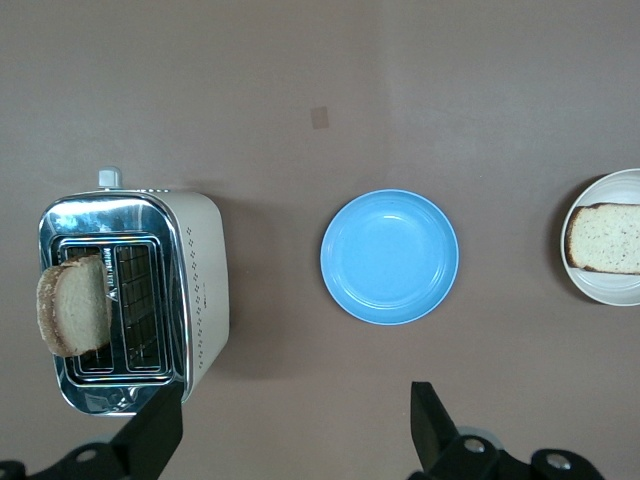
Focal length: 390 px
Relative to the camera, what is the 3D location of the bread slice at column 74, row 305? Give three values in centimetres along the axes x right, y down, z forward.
(-25.1, 6.2, 38.7)

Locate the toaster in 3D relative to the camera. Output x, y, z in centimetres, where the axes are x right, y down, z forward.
(-17.2, -0.7, 39.9)

